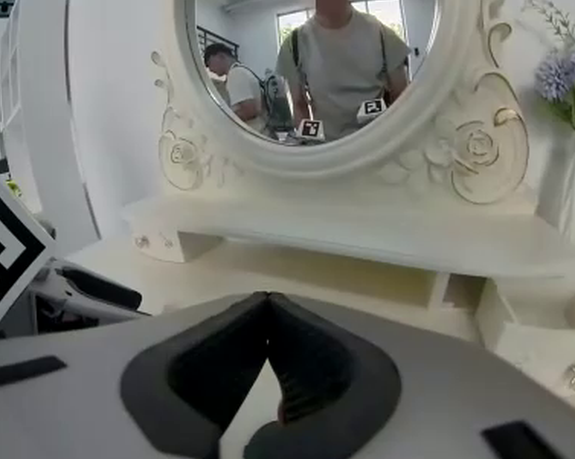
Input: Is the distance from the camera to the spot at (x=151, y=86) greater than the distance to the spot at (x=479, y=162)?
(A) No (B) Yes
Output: (B)
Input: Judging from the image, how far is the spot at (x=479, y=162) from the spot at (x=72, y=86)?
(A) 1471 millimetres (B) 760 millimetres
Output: (A)
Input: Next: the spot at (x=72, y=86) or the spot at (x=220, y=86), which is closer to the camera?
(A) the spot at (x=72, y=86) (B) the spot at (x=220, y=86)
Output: (B)
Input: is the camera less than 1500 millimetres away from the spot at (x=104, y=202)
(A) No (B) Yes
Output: (B)
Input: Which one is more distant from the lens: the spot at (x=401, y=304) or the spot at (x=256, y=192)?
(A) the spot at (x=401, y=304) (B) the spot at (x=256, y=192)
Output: (B)
